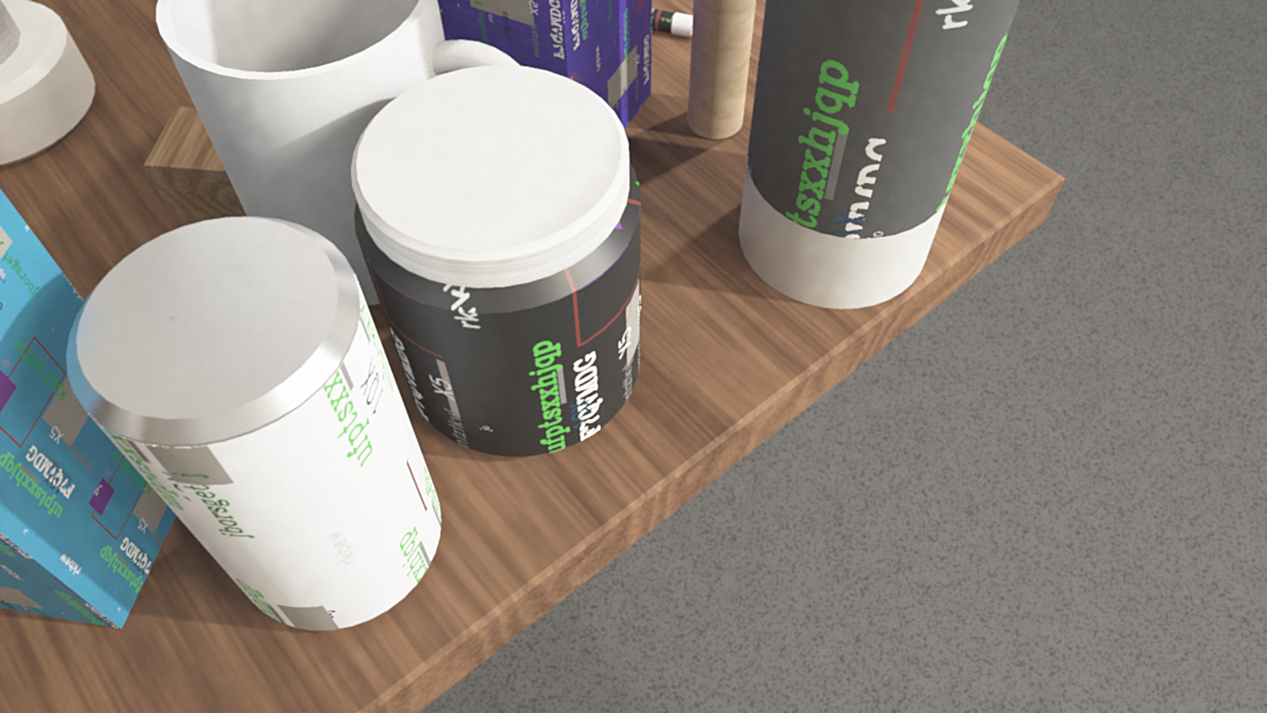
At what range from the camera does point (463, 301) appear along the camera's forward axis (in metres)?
0.27

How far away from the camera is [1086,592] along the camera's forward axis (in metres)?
0.95

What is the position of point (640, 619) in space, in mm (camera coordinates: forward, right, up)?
(937, 7, -252)

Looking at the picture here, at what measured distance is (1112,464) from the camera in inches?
40.58

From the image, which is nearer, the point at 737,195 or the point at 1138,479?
the point at 737,195

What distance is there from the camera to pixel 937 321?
3.742 ft

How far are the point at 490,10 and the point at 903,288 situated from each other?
18.7 centimetres

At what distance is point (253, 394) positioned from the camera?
21.0 centimetres

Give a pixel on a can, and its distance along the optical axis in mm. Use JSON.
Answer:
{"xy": [262, 414], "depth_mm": 210}

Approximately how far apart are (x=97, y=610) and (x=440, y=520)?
0.338 ft

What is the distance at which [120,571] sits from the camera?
30.1cm

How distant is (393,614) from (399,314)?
96 mm

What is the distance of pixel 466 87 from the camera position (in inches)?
11.49

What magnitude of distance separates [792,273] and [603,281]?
0.11 m

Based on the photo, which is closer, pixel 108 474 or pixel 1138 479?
pixel 108 474

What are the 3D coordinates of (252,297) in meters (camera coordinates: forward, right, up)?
(0.226, -0.088, 0.014)

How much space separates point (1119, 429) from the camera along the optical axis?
105.5 centimetres

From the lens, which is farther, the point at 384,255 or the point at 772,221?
the point at 772,221
